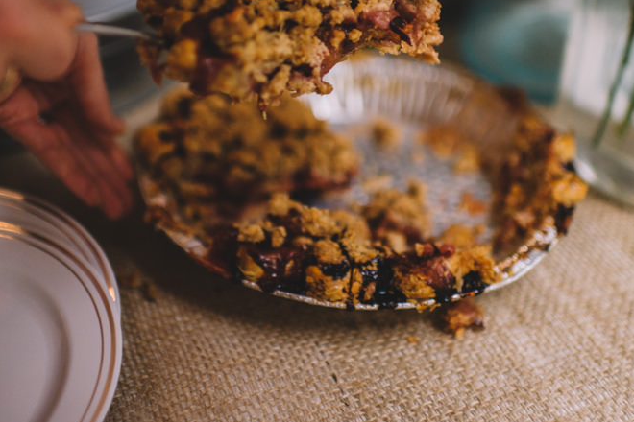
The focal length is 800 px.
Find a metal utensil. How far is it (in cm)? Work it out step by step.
Pixel: (115, 31)
Edge pixels: (76, 25), (158, 38)
Size in pixels = √((158 − 76)² + (38 − 25)²) = 83 px
Actual size ≈ 3.4 cm
Distance from the camera = focal length × actual size / size in pixels = 800 × 3.4 / 83 = 32.8 cm
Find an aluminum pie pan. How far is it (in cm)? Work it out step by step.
Pixel: (411, 116)
Edge pixels: (146, 204), (530, 112)
Size in pixels = √((530 − 146)² + (204 − 112)²) = 395 px
Actual size ≈ 23.0 cm
Distance from the camera = focal length × actual size / size in pixels = 800 × 23.0 / 395 = 46.6 cm
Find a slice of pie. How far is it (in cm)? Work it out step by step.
Pixel: (280, 22)
Edge pixels: (141, 45), (438, 11)
Size in pixels = √((438 − 141)² + (45 − 11)²) = 299 px
Actual size ≈ 12.3 cm
Distance from the camera = focal length × actual size / size in pixels = 800 × 12.3 / 299 = 32.9 cm
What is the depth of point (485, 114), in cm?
46.1
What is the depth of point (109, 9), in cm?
46.1
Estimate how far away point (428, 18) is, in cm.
33.5
